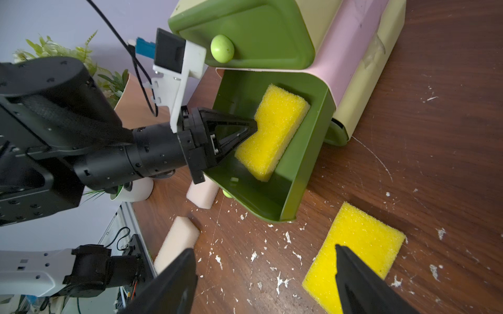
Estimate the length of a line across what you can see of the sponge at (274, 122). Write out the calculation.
True size ≈ 12.1 cm
Endpoints: (248, 170), (291, 93)
Apparent size = √((291 − 248)² + (170 − 93)²) = 88 px
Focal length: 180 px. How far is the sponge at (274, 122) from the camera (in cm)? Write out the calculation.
Depth = focal length × true size ÷ apparent size = 180 × 12.1 ÷ 88 = 24.8 cm
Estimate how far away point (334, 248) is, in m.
0.22
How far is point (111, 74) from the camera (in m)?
0.58
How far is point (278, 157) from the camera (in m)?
0.25
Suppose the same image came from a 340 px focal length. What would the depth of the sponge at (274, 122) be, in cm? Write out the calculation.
Depth = focal length × true size ÷ apparent size = 340 × 12.1 ÷ 88 = 46.8 cm
